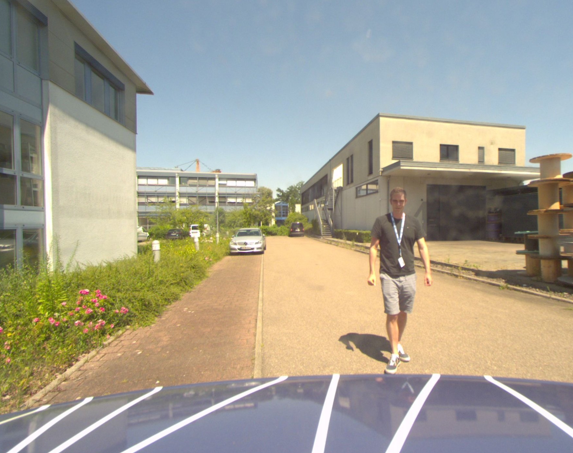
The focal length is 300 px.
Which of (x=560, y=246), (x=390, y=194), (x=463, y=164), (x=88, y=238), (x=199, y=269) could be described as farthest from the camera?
(x=390, y=194)

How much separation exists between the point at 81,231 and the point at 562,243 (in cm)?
1497

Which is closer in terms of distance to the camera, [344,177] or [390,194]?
[390,194]

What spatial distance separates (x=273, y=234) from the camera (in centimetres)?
4157

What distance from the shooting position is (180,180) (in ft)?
169

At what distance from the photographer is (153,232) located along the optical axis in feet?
131

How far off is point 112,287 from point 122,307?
709mm

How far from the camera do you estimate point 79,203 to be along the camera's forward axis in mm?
12383

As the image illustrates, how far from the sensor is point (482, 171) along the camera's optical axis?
56.9 feet

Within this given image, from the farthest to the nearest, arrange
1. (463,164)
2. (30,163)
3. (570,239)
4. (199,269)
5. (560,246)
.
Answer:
(463,164) > (30,163) > (199,269) > (570,239) > (560,246)

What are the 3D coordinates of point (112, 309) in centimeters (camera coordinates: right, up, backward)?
(-257, -126, -505)

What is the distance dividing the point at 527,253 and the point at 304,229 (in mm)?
30754

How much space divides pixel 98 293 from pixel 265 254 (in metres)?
11.8

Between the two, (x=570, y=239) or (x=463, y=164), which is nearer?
(x=570, y=239)

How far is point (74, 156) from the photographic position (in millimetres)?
12081

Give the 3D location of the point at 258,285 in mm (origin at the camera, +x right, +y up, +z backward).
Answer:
(-657, -1608, -8301)

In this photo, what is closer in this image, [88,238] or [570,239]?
[570,239]

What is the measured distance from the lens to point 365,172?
2303cm

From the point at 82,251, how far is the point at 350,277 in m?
10.0

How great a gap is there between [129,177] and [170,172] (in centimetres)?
3722

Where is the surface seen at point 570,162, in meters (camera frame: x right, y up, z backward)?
(6.39, 1.43, -5.64)

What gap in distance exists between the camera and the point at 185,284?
728cm

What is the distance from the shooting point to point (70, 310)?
4.93 m
